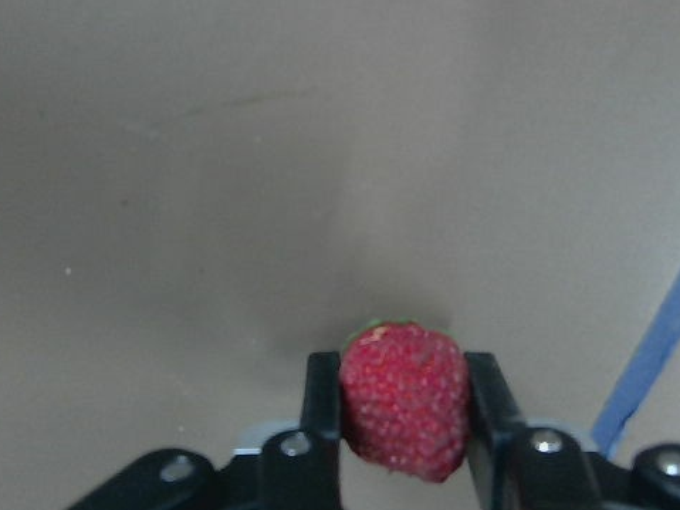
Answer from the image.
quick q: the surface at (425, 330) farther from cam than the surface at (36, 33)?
Yes.
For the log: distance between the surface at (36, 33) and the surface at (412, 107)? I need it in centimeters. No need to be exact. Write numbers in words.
Seven centimetres.
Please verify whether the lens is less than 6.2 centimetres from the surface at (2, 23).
No.
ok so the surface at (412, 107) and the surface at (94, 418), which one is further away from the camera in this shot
The surface at (94, 418).
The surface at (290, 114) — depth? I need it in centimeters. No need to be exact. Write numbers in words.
Thirteen centimetres.
